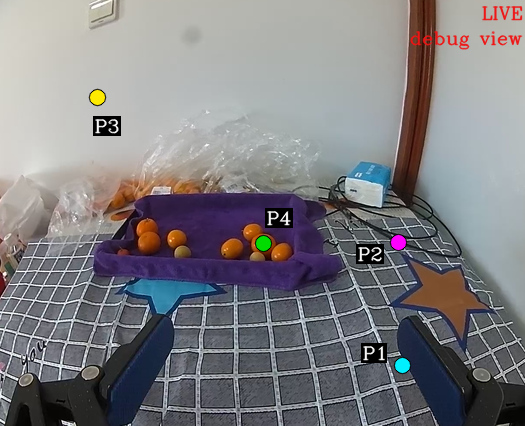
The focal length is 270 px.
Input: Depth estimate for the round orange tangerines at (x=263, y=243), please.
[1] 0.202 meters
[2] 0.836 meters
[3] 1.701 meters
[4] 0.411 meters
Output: [4] 0.411 meters
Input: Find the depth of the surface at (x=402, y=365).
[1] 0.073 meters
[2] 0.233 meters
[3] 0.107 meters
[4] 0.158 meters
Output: [2] 0.233 meters
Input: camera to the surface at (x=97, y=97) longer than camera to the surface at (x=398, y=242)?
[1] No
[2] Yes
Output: [2] Yes
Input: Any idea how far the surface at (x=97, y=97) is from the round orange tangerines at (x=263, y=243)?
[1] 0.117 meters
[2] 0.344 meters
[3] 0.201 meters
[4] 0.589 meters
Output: [4] 0.589 meters
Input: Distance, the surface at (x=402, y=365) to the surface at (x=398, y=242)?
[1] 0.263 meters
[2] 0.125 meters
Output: [1] 0.263 meters
